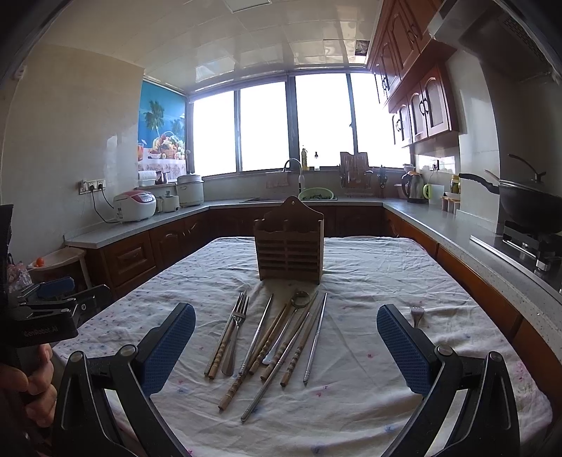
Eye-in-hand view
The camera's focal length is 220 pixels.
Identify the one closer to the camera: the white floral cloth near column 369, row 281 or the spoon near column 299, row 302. the spoon
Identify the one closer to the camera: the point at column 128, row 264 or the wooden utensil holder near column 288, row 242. the wooden utensil holder near column 288, row 242
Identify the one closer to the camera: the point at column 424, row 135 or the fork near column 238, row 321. the fork near column 238, row 321
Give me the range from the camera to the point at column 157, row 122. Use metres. ~1.800 metres
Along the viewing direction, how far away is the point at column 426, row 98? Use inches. ~36.2 inches
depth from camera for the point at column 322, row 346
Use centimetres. ~28.0 centimetres
